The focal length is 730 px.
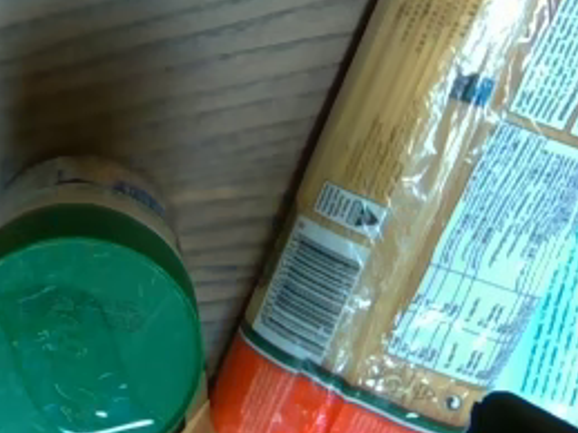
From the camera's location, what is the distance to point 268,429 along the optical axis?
25.4 cm

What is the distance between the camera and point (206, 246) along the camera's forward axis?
0.264 meters

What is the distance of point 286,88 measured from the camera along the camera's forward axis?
25.3cm

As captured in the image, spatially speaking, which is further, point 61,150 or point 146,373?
point 61,150

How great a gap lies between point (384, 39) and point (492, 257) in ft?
0.243

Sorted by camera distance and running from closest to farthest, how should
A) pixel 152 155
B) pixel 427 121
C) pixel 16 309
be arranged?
pixel 16 309
pixel 427 121
pixel 152 155

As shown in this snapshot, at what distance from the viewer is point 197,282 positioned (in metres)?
0.268

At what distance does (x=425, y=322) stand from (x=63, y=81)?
0.457 feet

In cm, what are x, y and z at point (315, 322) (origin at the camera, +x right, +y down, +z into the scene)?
(0.7, 3.4, 24.6)

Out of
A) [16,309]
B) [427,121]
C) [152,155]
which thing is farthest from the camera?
[152,155]

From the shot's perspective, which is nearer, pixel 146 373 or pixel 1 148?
pixel 146 373

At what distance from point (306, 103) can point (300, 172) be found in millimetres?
25

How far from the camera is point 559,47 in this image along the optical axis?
0.721 feet

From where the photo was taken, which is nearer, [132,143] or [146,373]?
[146,373]

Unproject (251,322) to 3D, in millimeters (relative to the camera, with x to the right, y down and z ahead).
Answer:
(-14, 36, 258)

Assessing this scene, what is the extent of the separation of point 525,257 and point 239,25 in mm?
115

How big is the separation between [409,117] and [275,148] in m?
0.050

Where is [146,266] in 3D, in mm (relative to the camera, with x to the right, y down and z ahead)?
(-34, 12, 172)

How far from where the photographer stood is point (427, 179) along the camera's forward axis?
0.231 meters

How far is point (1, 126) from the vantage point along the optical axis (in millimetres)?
232

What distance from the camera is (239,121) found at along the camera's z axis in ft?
0.829

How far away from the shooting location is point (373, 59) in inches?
9.32
